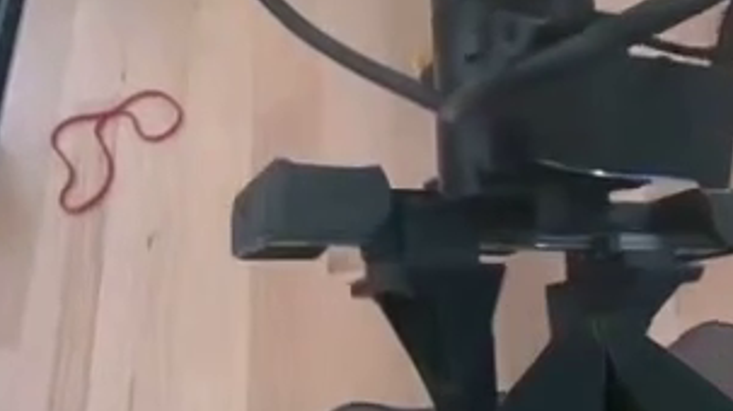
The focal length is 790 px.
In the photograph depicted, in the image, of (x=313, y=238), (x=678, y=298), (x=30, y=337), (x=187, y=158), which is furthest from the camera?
(x=187, y=158)

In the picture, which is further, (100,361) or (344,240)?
(100,361)

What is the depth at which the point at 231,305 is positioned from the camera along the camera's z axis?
0.465 metres

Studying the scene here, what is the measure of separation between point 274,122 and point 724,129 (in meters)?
0.368

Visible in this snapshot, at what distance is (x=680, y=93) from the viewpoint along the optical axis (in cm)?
19.2

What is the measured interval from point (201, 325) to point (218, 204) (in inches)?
3.19

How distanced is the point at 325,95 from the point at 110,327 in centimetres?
19.4

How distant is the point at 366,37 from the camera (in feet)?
1.802

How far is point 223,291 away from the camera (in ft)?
1.548

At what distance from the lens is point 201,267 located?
19.11 inches

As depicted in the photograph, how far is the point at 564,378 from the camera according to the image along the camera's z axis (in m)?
0.080

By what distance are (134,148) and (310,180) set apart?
37.3 cm

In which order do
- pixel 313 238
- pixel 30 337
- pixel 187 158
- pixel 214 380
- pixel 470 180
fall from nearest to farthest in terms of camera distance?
1. pixel 313 238
2. pixel 470 180
3. pixel 214 380
4. pixel 30 337
5. pixel 187 158

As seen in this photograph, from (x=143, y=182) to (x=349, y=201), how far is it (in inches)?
13.92

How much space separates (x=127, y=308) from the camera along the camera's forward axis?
48.4 centimetres

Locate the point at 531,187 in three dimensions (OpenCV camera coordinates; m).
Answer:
(0.049, -0.006, 0.229)

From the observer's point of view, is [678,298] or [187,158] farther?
[187,158]

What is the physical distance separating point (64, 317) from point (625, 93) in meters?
0.397

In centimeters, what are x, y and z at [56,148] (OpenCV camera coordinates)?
(-20.3, -3.8, 56.8)

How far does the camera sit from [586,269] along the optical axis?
259 mm

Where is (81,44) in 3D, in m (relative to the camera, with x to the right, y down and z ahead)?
(-0.204, -0.117, 0.618)

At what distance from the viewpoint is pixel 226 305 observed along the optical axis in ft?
1.530

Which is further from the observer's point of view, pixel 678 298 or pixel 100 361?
pixel 100 361
